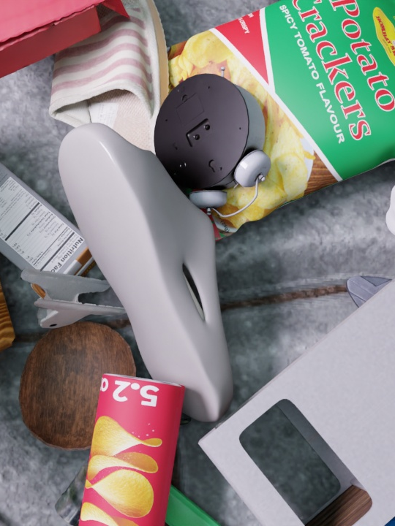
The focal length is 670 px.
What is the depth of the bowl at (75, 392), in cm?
59.4
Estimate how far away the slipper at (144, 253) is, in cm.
55.7
